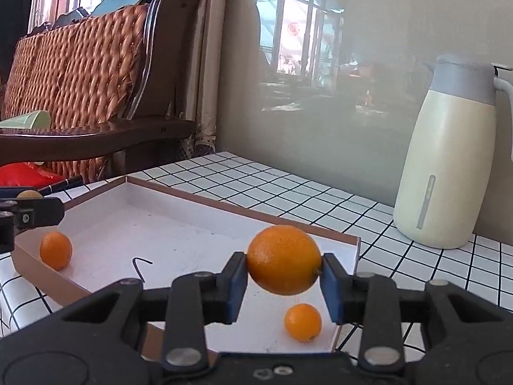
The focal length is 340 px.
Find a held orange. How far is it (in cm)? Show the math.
Position in the image: (302, 321)
Opposite edges: (283, 323), (322, 323)
Size in the image = 322 − 283 = 39 px
Real size ≈ 3.2 cm
Distance = focal length × real size / size in the image = 340 × 3.2 / 39 = 27.9 cm
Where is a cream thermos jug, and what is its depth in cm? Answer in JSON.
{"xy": [455, 153], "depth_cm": 40.9}
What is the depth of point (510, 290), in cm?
35.1
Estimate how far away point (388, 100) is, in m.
0.586
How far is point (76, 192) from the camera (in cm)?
47.3
